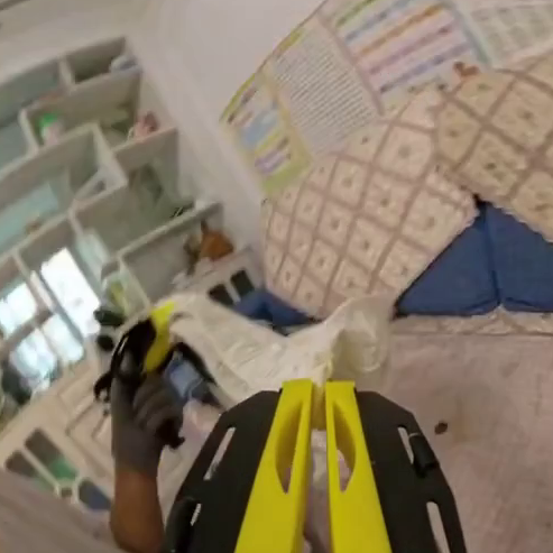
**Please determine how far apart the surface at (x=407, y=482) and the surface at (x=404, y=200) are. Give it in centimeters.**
Approx. 98.0 cm.

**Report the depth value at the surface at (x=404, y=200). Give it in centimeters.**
Approx. 92.7 cm.

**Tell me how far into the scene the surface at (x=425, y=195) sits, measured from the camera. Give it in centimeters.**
Approx. 87.3 cm.

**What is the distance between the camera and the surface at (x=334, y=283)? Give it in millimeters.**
Approx. 1194 mm.

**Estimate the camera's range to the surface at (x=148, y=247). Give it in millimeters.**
Approx. 2120 mm.

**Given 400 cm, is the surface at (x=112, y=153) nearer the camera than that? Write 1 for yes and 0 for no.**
1

